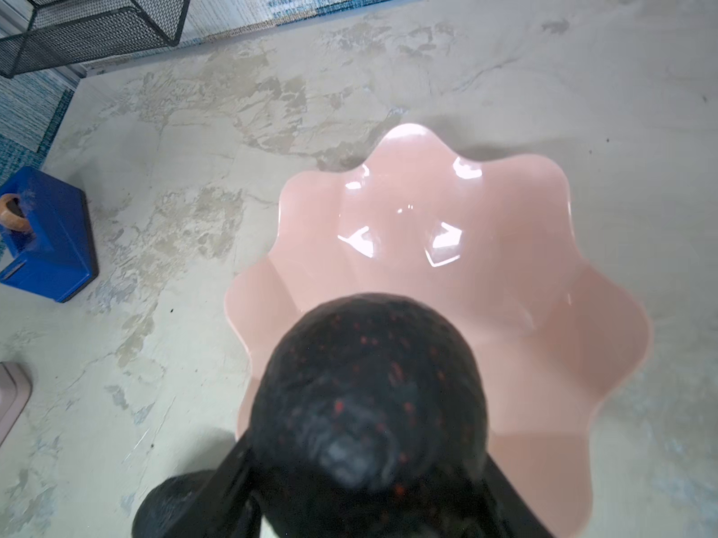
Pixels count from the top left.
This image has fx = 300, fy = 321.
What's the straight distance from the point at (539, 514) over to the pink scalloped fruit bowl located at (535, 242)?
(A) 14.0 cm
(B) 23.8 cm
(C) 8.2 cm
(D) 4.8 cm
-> (A) 14.0 cm
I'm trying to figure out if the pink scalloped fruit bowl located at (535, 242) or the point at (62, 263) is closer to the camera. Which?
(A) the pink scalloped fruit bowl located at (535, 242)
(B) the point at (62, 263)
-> (A) the pink scalloped fruit bowl located at (535, 242)
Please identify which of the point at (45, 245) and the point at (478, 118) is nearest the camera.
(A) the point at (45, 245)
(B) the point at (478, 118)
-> (B) the point at (478, 118)
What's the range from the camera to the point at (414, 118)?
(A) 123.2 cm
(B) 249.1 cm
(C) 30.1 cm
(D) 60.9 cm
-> (C) 30.1 cm
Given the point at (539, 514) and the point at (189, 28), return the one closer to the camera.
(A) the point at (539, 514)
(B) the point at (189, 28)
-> (A) the point at (539, 514)
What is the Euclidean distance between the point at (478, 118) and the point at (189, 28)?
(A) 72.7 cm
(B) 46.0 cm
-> (B) 46.0 cm
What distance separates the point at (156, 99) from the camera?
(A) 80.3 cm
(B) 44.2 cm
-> (B) 44.2 cm
